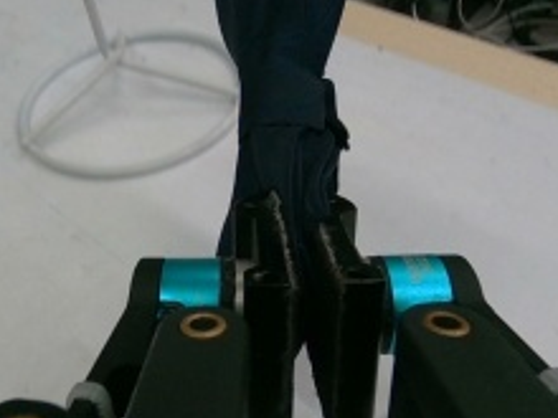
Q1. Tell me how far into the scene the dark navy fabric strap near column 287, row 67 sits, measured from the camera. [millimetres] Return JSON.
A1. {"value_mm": 131}

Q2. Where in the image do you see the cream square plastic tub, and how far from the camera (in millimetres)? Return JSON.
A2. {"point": null, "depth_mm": null}

